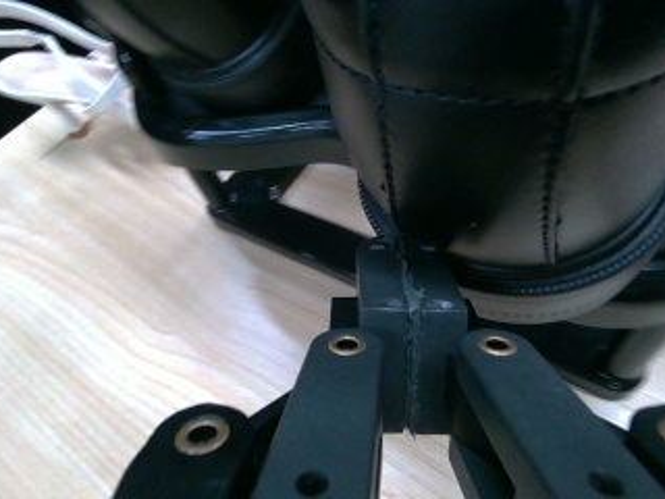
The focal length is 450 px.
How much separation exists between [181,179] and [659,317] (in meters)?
0.316

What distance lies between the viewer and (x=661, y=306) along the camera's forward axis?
12.4 cm

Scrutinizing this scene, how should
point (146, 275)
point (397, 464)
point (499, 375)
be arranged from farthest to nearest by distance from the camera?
1. point (146, 275)
2. point (397, 464)
3. point (499, 375)

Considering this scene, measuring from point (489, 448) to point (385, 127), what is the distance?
64mm

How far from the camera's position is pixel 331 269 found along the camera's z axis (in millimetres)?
264

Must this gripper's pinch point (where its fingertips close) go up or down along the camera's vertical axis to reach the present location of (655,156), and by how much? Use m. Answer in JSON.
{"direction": "up", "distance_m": 0.025}

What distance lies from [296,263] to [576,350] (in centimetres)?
16.2

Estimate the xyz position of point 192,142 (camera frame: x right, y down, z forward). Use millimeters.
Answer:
(-58, -45, 192)

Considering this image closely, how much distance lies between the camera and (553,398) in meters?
0.059

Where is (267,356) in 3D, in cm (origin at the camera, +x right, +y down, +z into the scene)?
(-3.6, 5.9, 25.2)

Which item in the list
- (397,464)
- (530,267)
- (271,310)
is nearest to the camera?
(530,267)

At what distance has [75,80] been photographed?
35.8 centimetres

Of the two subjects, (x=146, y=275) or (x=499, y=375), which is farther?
(x=146, y=275)

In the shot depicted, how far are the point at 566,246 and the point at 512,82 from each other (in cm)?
5.2

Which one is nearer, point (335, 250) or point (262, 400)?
point (262, 400)

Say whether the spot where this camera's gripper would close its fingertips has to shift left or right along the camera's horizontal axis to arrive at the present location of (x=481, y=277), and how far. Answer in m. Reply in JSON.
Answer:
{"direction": "right", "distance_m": 0.025}

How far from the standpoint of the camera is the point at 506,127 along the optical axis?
0.081m

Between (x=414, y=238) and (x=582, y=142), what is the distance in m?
0.041

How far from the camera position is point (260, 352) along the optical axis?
25.4 centimetres

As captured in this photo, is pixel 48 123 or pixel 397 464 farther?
pixel 48 123

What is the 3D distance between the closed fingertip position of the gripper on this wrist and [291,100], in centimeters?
10.5

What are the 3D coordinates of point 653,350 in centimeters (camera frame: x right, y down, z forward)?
(12.5, 3.9, 16.7)

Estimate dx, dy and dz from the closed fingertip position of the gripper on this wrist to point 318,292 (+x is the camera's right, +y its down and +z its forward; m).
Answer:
(-0.023, 0.019, 0.155)

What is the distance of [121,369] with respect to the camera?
26.9 centimetres

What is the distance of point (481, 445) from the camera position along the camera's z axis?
67 mm

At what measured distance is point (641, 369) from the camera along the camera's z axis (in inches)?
7.14

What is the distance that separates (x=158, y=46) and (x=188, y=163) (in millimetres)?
49
